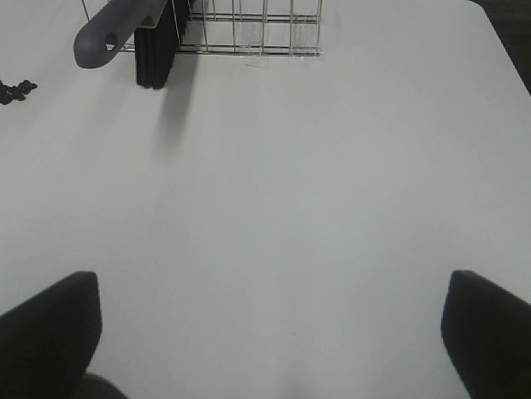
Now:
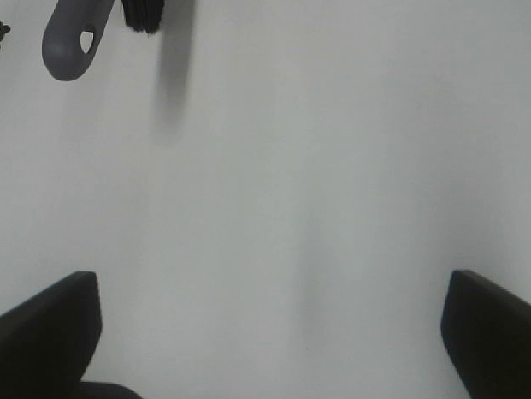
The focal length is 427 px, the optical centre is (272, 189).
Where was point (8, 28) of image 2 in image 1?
[35, 85]
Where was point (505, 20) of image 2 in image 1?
[448, 82]
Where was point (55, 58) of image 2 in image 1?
[83, 51]
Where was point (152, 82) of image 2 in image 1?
[155, 121]
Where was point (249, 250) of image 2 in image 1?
[236, 247]
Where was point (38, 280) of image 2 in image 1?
[27, 275]
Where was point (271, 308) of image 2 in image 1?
[258, 298]
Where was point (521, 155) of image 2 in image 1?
[478, 172]
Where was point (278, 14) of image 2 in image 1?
[262, 78]
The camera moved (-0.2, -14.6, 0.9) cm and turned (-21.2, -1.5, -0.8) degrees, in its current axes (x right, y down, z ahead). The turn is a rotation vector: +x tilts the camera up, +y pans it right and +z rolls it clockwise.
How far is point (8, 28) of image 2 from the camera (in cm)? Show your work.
In image 1: (35, 85)
Lens distortion: small
With the camera's turn undone = (35, 85) rotated by (21.2, 1.5, 0.8) degrees = (11, -109)
Shift in y = -109 - 28 = -137 px
Pixels from centre = -109 - 189 = -298 px
Depth = (focal length × move down - pixels from centre × move ahead) / shift = (427 × (-14.6) - (-298) × 0.9) / (-137) = (-6234.2 - (-268.2)) / (-137) = -5966 / (-137) = 43.5 cm
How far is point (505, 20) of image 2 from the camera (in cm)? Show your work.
In image 1: (448, 82)
Lens distortion: small
With the camera's turn undone = (448, 82) rotated by (21.2, 1.5, 0.8) degrees = (499, -113)
Shift in y = -113 - 20 = -133 px
Pixels from centre = -113 - 189 = -302 px
Depth = (focal length × move down - pixels from centre × move ahead) / shift = (427 × (-14.6) - (-302) × 0.9) / (-133) = (-6234.2 - (-271.8)) / (-133) = -5962.4 / (-133) = 44.8 cm
